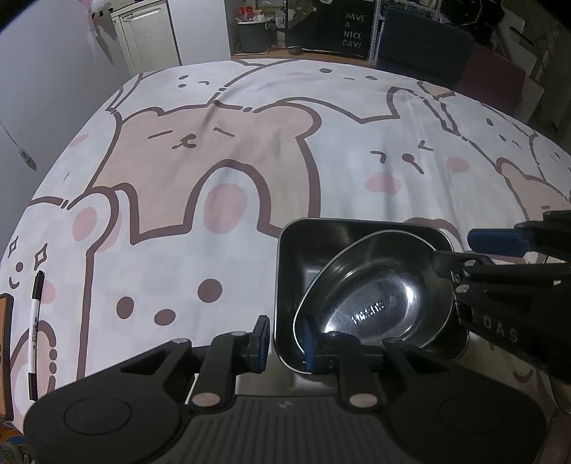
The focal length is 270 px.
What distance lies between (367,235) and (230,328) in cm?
12.3

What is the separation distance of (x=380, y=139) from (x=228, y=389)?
0.34 meters

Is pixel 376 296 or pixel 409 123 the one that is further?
pixel 409 123

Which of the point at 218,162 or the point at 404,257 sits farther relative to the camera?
the point at 218,162

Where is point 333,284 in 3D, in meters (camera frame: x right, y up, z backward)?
(0.031, -0.015, -0.167)

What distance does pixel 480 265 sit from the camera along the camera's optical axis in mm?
113

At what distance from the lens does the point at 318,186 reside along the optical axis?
264mm

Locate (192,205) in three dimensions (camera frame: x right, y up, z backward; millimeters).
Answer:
(-93, 55, -255)

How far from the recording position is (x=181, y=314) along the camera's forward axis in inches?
8.07

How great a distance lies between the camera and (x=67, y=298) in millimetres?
207

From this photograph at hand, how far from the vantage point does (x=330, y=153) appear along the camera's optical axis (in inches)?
11.33

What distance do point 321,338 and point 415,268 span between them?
0.349 feet

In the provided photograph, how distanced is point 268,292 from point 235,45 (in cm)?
212.4

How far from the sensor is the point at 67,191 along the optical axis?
0.907 feet

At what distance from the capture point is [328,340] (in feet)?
0.33

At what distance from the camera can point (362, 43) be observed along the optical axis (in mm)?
1371

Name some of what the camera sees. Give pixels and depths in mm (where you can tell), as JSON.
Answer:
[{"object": "black-and-white marker pen", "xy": [36, 321]}, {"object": "bear-print tablecloth", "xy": [213, 160], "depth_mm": 284}, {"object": "square steel dish", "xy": [306, 250], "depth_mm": 188}, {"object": "round steel bowl", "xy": [375, 303], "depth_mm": 172}]
